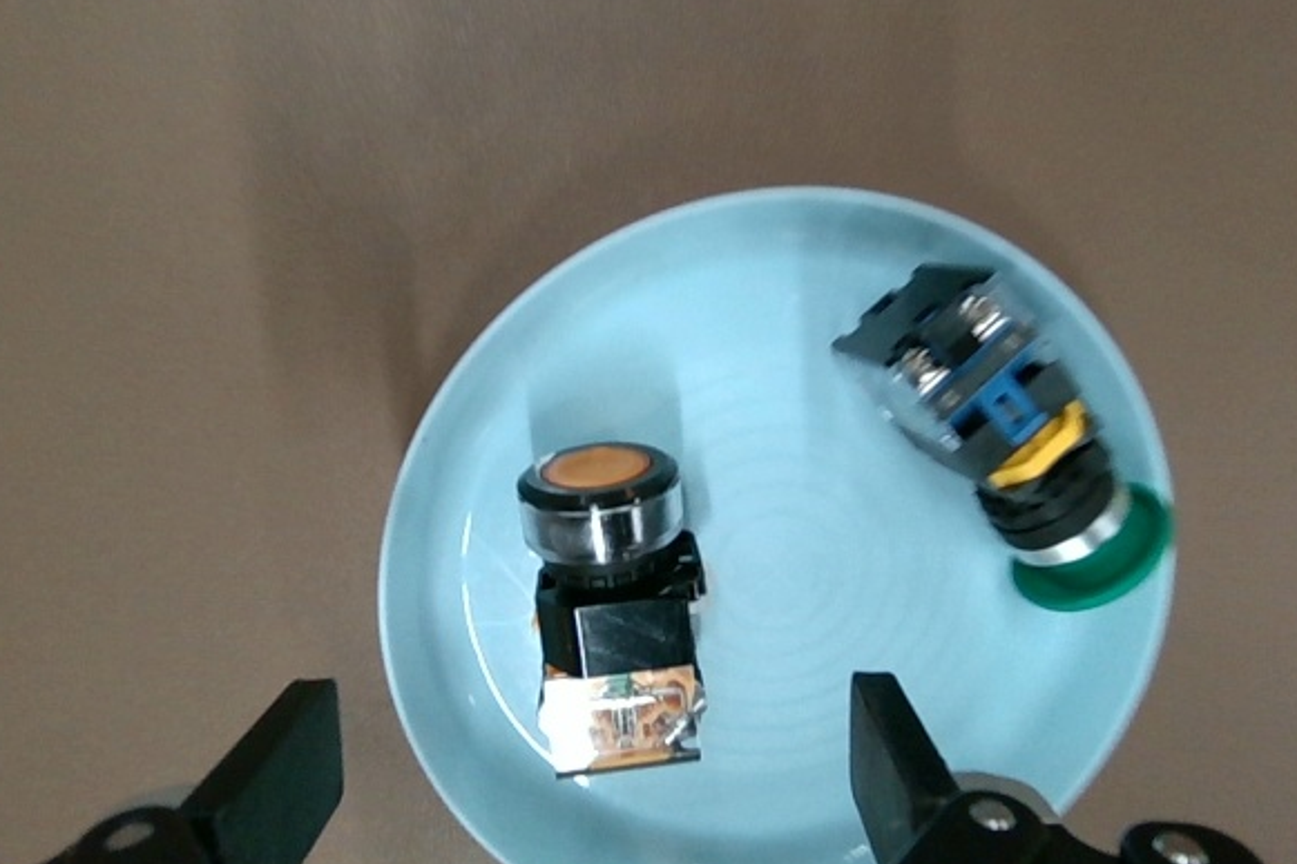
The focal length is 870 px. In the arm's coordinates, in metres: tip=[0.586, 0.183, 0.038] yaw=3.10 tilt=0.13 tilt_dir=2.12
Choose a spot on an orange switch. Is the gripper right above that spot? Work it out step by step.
Orange switch: at (601, 559)
Going straight down, the gripper lands at: (598, 642)
Offset right in the picture ≈ 0.001 m
Offset up in the picture ≈ 0.019 m
Picture right, in the arm's axes = (cos(yaw), sin(yaw)) = (cos(3.10), sin(3.10)) = (-0.999, 0.042)
Picture up, in the arm's axes = (-sin(yaw), cos(yaw)) = (-0.042, -0.999)
Move = offset right × picture right + offset up × picture up = 0.001 × (-0.999, 0.042) + 0.019 × (-0.042, -0.999) = (-0.002, -0.019) m
New position = tip + move = (0.586, 0.183) + (-0.002, -0.019) = (0.584, 0.164) m
Length of the move = √((-0.002)² + (-0.019)²) = 0.019 m
Lined up (within 0.02 m)? 0.019 < 0.02, so yes
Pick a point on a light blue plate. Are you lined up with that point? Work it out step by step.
Light blue plate: at (829, 603)
Going straight down, the gripper lands at: (598, 642)
Offset right in the picture ≈ 0.058 m
Offset up in the picture ≈ -0.010 m (measured in the arm's xy plane; from this camera angle, the point appears above the landing spot)
Picture right, in the arm's axes = (cos(yaw), sin(yaw)) = (cos(3.10), sin(3.10)) = (-0.999, 0.042)
Picture up, in the arm's axes = (-sin(yaw), cos(yaw)) = (-0.042, -0.999)
Move = offset right × picture right + offset up × picture up = 0.058 × (-0.999, 0.042) + (-0.010) × (-0.042, -0.999) = (-0.058, 0.012) m
New position = tip + move = (0.586, 0.183) + (-0.058, 0.012) = (0.528, 0.195) m
Length of the move = √((-0.058)² + 0.012²) = 0.059 m
Lined up (within 0.02 m)? 0.059 ≥ 0.02, so no
